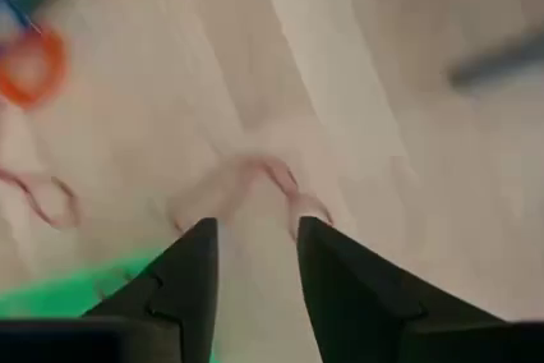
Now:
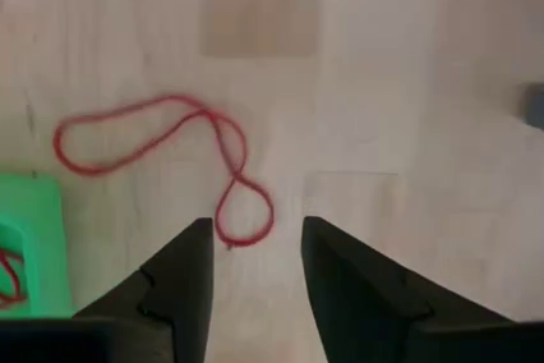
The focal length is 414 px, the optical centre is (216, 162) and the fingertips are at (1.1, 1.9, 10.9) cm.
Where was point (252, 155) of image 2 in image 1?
[299, 180]
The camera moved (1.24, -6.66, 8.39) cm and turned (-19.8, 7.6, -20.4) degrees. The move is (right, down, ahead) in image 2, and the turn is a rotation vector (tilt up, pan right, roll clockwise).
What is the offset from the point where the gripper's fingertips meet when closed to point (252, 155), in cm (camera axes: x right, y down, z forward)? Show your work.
Same point in image 1: (299, 180)
Lens distortion: small
Corrected for the turn = (299, 180) rotated by (19.8, -7.6, 20.4) degrees = (260, 56)
Parallax in y = 56 - 155 = -99 px
Pixels from centre = 56 - 162 = -106 px
Depth = (focal length · move down - pixels from centre · move ahead) / parallax = (414 · (-6.66) - (-106) · 8.39) / (-99) = (-2757.24 - (-889.34)) / (-99) = -1867.9 / (-99) = 18.9 cm
Right of the camera = (x - centre x) · depth / focal length = (252 - 216) · 18.9 / 414 = 1.6 cm
Down from the camera = (y - centre y) · depth / focal length = (155 - 162) · 18.9 / 414 = -0.3 cm
Offset = (right, down, depth) - fingertips = (1.6, -0.3, 18.9) - (1.1, 1.9, 10.9) = (0.5, -2.2, 8.0) cm
Is that point where the fingertips would close? no
